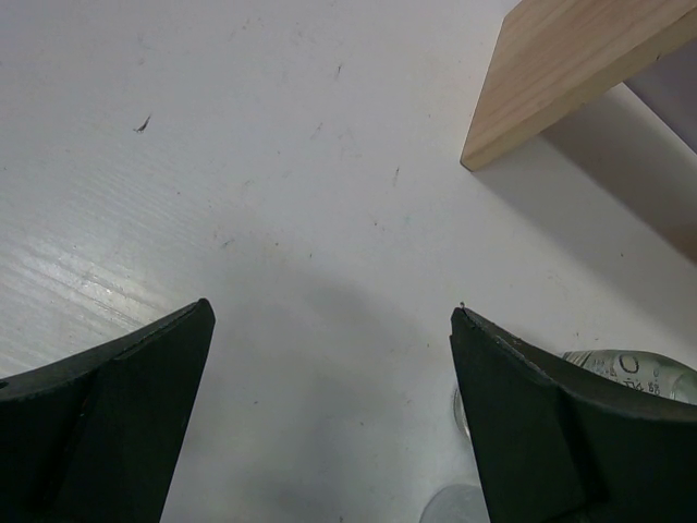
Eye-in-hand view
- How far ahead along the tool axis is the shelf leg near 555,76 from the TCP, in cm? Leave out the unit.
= 19.7
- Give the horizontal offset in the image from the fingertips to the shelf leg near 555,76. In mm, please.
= right 143
